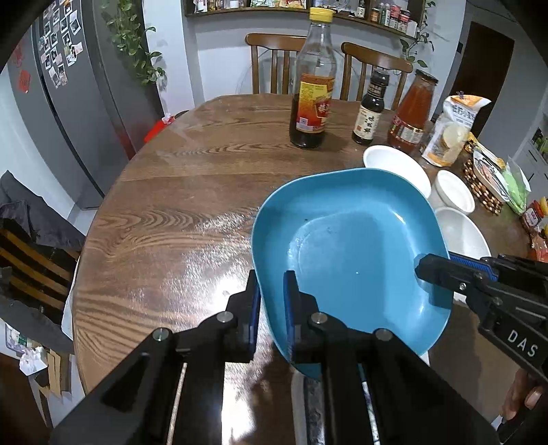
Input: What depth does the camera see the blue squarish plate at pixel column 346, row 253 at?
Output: ~0.132 meters.
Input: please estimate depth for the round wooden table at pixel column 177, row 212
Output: ~0.263 meters.
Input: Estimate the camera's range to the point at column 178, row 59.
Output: ~0.789 meters.
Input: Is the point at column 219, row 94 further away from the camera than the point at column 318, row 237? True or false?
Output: True.
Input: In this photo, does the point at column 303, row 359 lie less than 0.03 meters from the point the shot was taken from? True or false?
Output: False.
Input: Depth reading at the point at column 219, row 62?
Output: ~0.965 meters.
